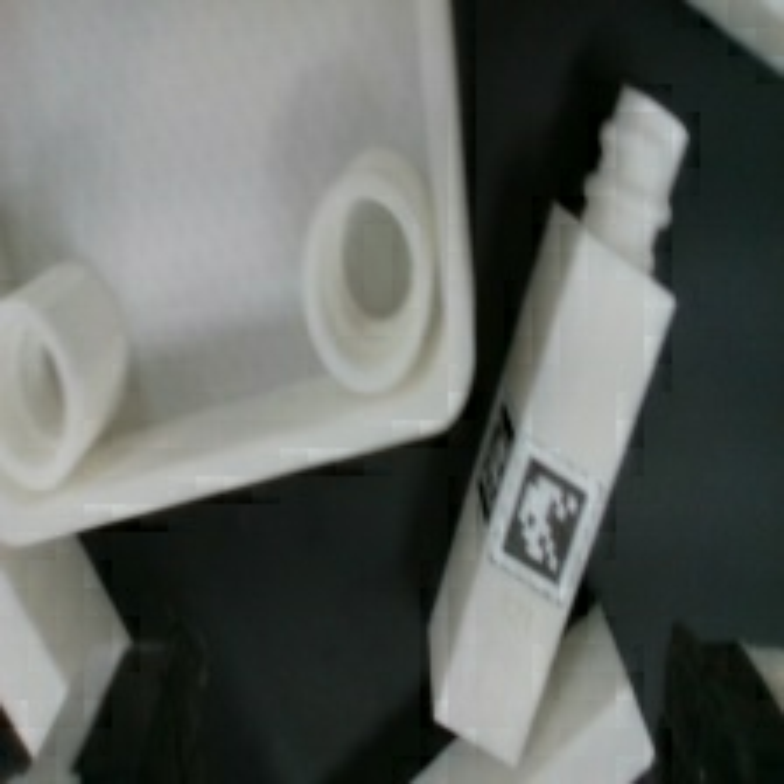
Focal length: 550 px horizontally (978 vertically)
### What's the camera's distance to the black-and-white tag at pixel (544, 516)?
roughly 17.0 centimeters

### gripper aperture needed for the black-and-white tag at pixel (544, 516)?
roughly 3.0 centimeters

